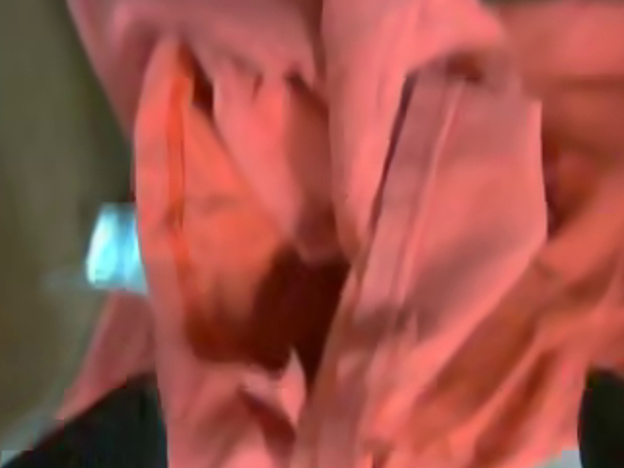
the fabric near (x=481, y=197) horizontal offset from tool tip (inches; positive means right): +1.6
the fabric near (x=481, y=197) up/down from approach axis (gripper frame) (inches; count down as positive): +1.6
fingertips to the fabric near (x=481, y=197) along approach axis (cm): 14.7
